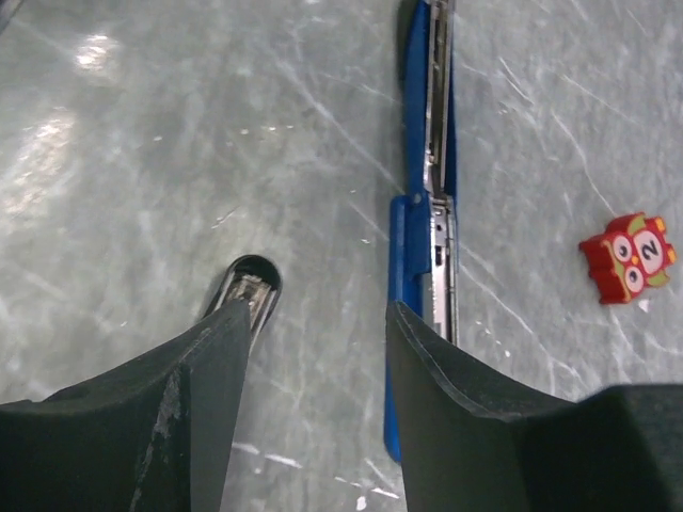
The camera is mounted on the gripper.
**Question:** Would a move to the left bring the gripper in line with the blue stapler? (yes/no)
**Answer:** no

**Question:** Determine the axial distance between the fingertips and the blue stapler. (Unit: meters)
**Answer:** 0.101 m

**Question:** Is the owl toy left or right of the robot hand?
**Answer:** right

**Question:** How far ahead of the fingertips, in the direction they point, is the owl toy, in meters?
**Answer:** 0.126 m

